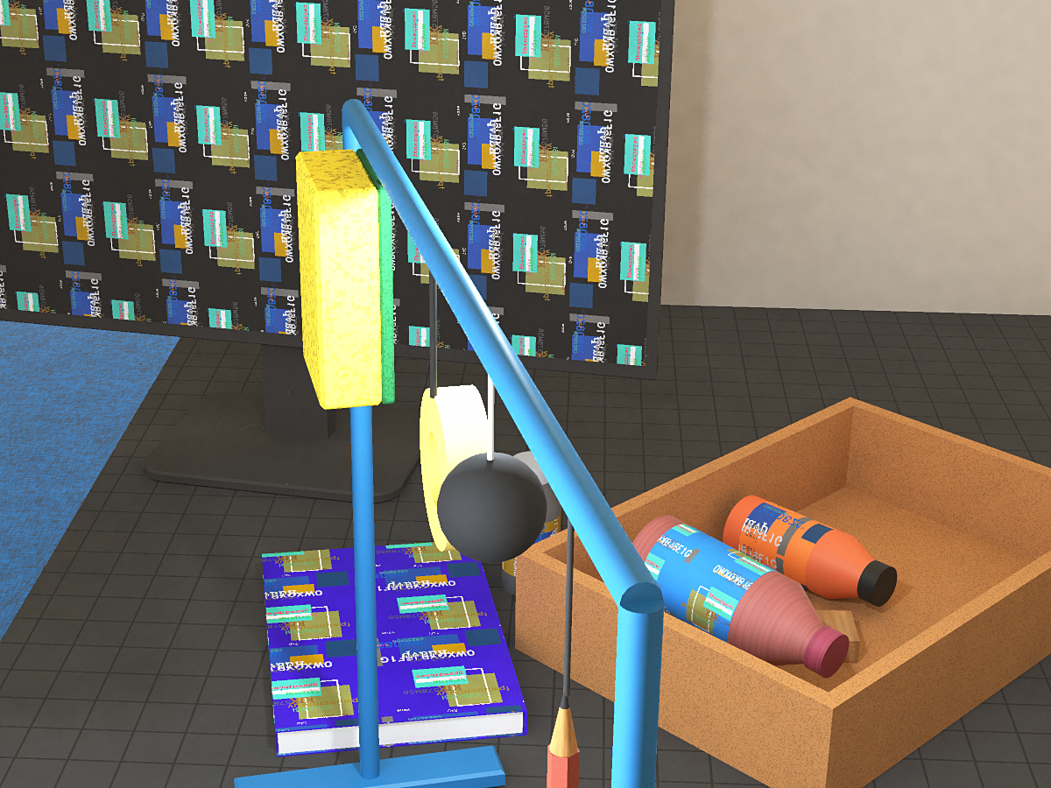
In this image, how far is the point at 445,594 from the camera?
1.26 metres

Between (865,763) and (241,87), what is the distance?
0.70 metres

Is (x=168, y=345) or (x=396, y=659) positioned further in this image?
(x=168, y=345)

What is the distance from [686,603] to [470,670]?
0.483 ft

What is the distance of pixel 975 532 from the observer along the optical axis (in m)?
1.38

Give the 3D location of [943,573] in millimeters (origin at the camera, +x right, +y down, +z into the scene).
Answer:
(311, 134, 1330)

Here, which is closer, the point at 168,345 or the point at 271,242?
the point at 271,242

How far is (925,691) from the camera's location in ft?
3.65

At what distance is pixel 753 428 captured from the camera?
1571 millimetres

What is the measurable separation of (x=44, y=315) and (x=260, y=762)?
21.89 inches

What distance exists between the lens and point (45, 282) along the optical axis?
1.50 m

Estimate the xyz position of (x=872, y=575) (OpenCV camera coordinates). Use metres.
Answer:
(0.243, 0.127, 1.254)

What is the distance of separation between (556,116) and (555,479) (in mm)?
865

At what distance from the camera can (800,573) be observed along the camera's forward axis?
1.28 metres

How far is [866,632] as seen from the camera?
1.25 meters

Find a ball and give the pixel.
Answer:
(491, 507)

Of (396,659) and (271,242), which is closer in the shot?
(396,659)

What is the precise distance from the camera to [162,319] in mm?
1489
